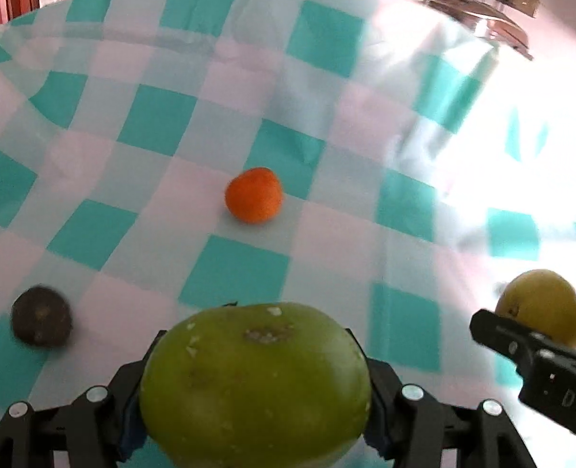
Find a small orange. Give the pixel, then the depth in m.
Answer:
[254, 195], 0.190 m

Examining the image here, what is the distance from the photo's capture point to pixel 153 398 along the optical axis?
6.2 centimetres

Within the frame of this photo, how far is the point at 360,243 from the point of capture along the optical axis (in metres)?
0.211

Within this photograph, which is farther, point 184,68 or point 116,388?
point 184,68

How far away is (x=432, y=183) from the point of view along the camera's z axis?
9.32 inches

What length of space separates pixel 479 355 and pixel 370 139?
183mm

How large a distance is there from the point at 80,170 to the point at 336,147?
208 millimetres

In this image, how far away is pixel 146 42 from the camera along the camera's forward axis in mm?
185

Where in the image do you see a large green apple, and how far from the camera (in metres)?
(255, 397), 0.058 metres

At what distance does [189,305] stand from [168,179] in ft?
0.342

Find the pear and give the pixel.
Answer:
[542, 306]

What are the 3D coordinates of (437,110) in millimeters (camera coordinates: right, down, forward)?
(125, -104, 207)

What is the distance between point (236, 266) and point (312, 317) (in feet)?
0.346

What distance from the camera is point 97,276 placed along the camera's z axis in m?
0.155

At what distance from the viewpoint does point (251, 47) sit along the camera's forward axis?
19.3cm

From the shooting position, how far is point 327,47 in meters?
0.191

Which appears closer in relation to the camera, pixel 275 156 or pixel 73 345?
pixel 73 345

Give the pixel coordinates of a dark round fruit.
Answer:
[41,315]

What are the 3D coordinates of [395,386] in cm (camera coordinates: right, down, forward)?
(3.5, 4.7, 8.0)

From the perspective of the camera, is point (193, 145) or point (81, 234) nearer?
point (81, 234)

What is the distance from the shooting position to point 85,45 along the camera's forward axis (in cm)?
17.6
